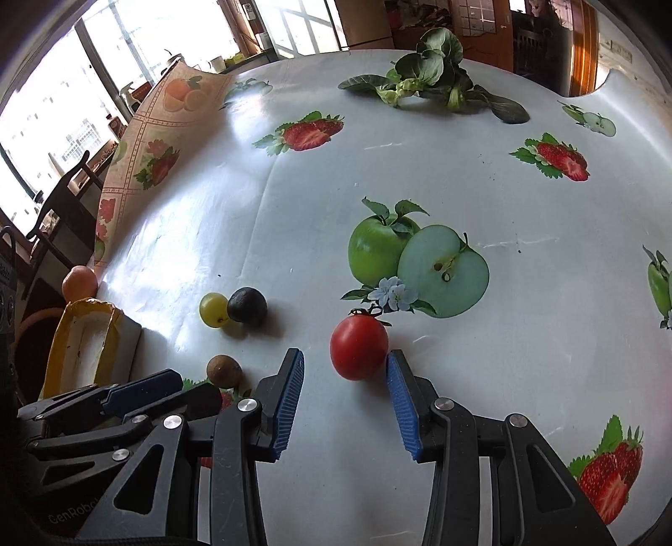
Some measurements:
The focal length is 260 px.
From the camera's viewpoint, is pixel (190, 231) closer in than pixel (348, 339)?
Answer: nope
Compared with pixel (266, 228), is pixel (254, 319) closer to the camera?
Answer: yep
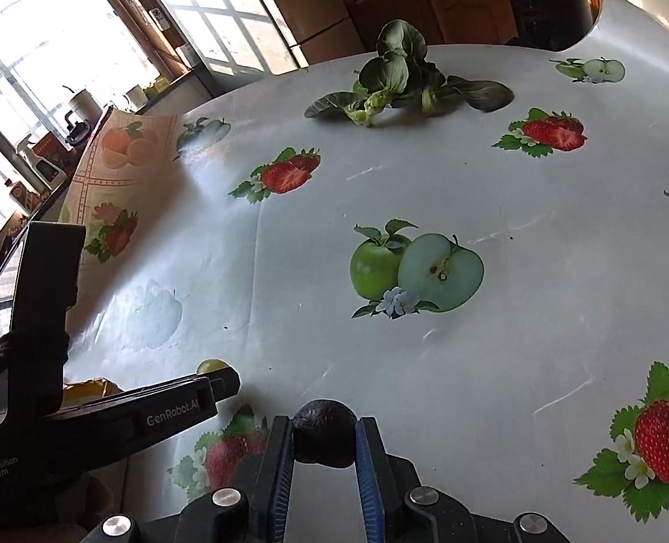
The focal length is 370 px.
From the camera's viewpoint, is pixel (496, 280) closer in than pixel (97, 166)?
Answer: yep
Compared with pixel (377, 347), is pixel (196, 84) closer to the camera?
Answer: nope
